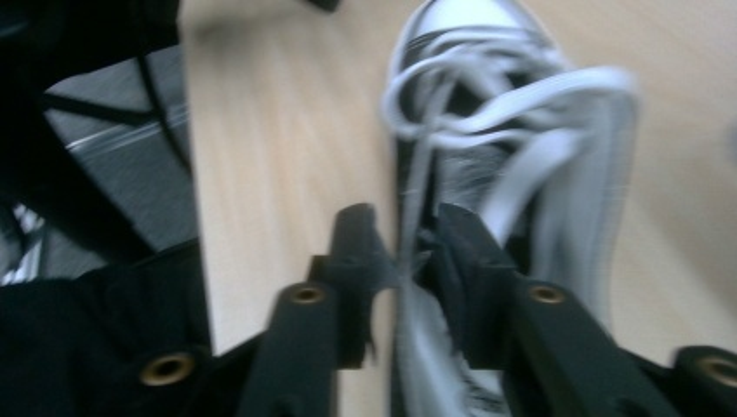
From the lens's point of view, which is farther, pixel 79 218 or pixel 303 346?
pixel 79 218

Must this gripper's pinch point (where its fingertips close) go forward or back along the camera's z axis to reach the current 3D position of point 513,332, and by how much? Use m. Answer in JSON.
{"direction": "back", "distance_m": 0.044}

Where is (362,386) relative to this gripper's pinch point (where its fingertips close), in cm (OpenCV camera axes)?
(-1.1, 6.3, 3.5)

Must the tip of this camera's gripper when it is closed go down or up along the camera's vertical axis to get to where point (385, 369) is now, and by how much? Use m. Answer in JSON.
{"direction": "down", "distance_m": 0.058}

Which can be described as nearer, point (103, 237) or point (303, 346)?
point (303, 346)

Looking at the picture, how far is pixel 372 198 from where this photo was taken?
0.201 metres

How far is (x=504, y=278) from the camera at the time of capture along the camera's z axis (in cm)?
7.4

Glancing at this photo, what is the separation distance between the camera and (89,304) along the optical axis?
0.284 m

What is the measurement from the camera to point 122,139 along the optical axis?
4.117 feet

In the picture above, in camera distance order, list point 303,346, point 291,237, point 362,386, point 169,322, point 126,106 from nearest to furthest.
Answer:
point 303,346 < point 362,386 < point 291,237 < point 169,322 < point 126,106

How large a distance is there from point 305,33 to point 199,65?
0.082m

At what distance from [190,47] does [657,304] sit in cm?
33.5

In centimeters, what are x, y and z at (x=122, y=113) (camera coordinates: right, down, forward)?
(-79.0, -30.4, 120.8)

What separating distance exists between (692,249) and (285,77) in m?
0.244

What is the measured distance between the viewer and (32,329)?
0.824 feet

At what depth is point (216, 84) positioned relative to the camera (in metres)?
0.267

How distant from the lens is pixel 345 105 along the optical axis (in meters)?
0.238

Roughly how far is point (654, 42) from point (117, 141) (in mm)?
1445

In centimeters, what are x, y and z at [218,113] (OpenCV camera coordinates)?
(-10.0, -6.3, 25.1)

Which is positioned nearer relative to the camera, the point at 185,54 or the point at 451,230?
the point at 451,230

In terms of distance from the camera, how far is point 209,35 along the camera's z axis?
29.7cm

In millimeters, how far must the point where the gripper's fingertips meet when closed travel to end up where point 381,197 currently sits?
89

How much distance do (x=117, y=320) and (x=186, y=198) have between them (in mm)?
891

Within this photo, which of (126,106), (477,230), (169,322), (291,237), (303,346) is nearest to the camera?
(303,346)

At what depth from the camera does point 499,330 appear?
0.075m

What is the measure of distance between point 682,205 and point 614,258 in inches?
1.72

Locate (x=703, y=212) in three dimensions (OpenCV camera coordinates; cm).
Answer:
(15.0, 0.2, 16.8)
